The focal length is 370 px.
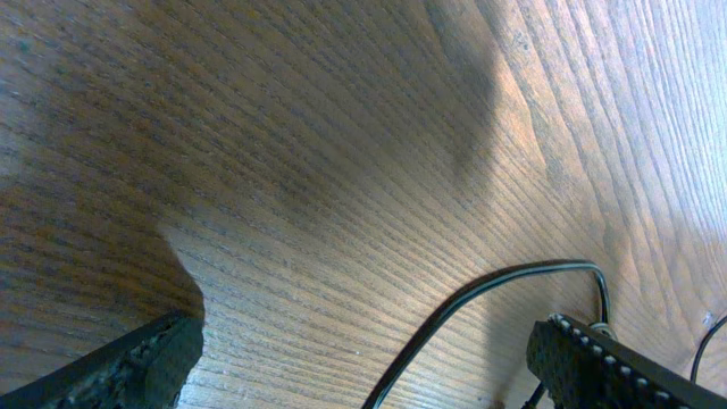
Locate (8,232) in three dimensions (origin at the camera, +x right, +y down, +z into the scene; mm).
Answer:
(-72, 5, 73)

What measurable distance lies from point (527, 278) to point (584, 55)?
10.5cm

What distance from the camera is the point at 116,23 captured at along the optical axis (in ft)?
0.240

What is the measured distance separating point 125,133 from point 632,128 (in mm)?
232

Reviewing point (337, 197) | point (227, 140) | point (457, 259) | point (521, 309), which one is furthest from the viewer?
point (521, 309)

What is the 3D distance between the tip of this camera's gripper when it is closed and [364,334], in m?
0.040

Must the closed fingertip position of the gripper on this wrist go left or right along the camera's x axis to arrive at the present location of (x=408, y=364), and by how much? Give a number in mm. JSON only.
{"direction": "right", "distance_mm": 18}

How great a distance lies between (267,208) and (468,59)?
83 mm

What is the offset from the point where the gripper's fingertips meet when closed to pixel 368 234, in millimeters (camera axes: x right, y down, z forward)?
(2, -24, 27)

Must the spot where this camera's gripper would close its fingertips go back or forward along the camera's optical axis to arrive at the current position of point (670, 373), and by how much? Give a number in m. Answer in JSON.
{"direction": "back", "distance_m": 0.030}

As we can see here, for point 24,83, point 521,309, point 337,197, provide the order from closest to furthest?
point 24,83 → point 337,197 → point 521,309

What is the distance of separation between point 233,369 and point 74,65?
8.6 cm

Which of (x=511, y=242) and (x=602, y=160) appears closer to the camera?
(x=511, y=242)

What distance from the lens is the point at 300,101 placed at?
9.8 cm

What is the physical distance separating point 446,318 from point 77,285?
127 mm

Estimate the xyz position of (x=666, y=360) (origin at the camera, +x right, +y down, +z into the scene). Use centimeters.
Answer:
(30.0, 15.5, 36.5)

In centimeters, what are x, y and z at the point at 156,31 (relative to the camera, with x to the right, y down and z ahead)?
(-4.4, -3.7, 7.7)

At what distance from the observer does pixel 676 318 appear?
1.128 ft

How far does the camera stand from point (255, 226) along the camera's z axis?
100 mm

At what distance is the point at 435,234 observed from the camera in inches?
5.47

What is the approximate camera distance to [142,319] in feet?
0.299

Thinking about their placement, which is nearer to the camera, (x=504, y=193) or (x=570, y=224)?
(x=504, y=193)

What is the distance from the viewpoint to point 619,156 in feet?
0.656

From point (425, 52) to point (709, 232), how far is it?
0.365 m

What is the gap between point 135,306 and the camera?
8.9 cm

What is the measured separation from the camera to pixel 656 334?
323mm

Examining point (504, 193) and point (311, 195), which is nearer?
point (311, 195)
